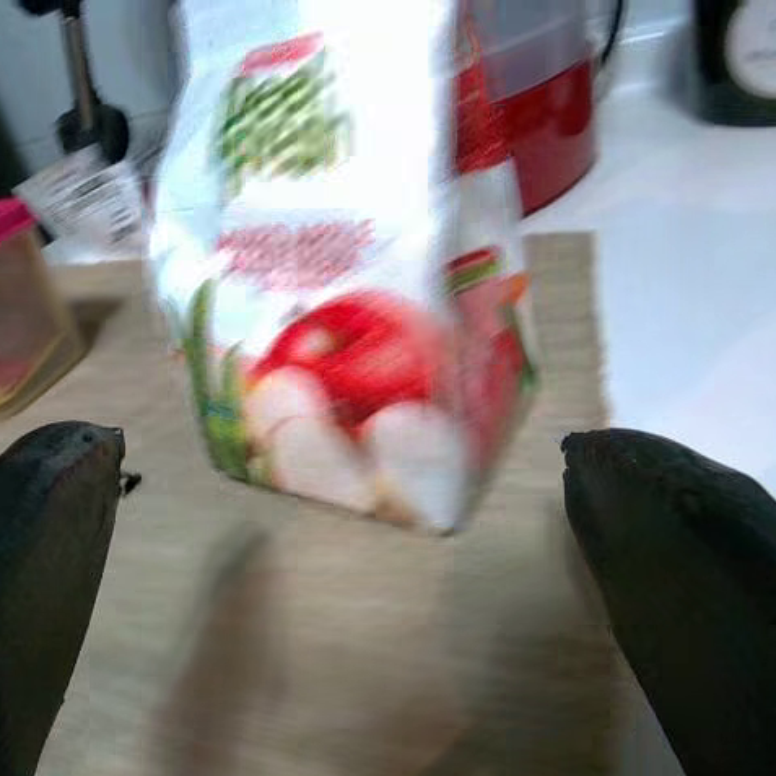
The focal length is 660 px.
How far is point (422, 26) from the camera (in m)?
0.127
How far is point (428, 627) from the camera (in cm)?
12.5
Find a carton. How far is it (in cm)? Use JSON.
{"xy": [345, 277], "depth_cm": 13.6}
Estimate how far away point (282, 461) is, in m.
0.157
